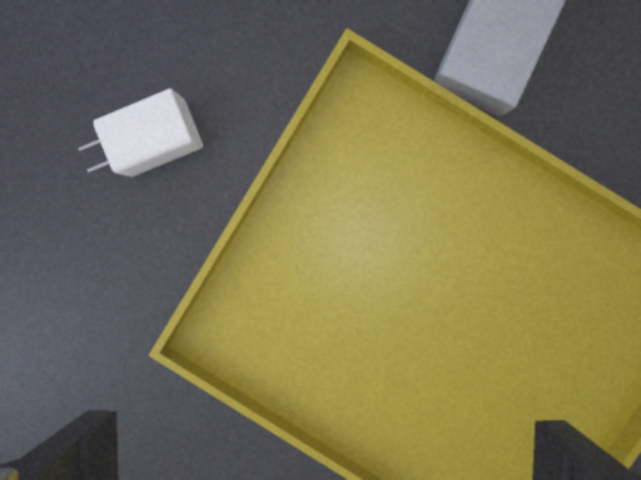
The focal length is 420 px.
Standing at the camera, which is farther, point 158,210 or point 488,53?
point 158,210

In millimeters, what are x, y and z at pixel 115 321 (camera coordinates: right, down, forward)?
(-123, 49, 251)

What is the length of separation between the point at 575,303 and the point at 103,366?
0.918ft

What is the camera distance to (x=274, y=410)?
0.809ft

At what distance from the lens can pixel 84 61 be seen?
0.801 feet

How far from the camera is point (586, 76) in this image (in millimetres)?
235

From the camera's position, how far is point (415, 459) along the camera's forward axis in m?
0.245

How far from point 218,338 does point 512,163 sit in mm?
197

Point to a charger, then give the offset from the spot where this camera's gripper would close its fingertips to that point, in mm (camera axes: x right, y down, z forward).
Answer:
[145, 134], offset (-94, -111, 113)

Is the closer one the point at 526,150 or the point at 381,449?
the point at 526,150

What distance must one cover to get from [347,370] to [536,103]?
0.616 feet

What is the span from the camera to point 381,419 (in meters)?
0.245

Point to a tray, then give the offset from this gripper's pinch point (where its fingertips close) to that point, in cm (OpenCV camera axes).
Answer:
(417, 288), offset (5.5, -2.7, 13.2)

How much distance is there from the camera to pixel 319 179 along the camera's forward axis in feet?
0.787

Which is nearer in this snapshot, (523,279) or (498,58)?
(498,58)

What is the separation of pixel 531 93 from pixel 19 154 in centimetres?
30.0

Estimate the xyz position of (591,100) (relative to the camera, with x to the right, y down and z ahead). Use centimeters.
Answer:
(15.3, -7.9, 23.6)

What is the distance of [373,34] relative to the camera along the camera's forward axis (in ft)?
0.782

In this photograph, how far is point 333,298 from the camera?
0.796 feet
